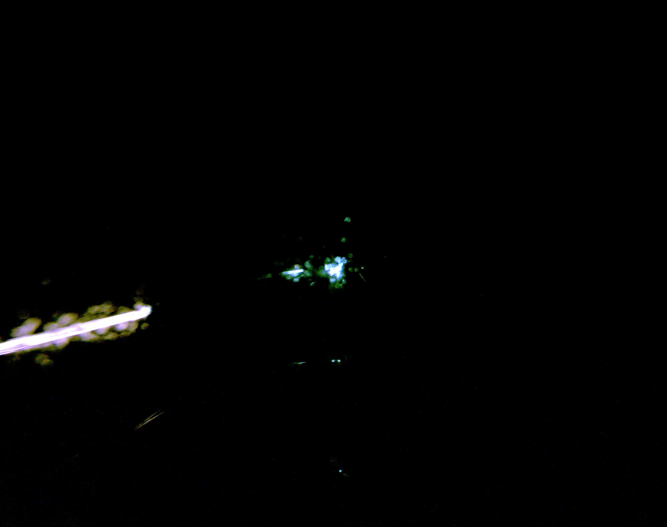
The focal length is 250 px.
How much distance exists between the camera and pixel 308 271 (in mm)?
34006

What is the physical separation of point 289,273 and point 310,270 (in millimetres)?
2835

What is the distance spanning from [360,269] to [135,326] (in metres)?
39.6

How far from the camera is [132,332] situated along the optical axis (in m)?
4.22

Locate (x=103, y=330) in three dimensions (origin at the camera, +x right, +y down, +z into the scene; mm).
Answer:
(-3896, 1128, 4149)

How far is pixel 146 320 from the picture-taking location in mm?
4335

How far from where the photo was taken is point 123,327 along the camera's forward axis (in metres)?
4.22

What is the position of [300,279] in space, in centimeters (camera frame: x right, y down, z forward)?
(-511, 234, 3380)

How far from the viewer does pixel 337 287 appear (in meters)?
15.6

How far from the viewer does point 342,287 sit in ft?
52.1

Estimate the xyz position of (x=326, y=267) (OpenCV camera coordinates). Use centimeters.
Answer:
(-282, 131, 6179)

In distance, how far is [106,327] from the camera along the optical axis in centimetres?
415

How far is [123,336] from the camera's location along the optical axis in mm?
4253

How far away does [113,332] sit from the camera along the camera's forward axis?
4167mm
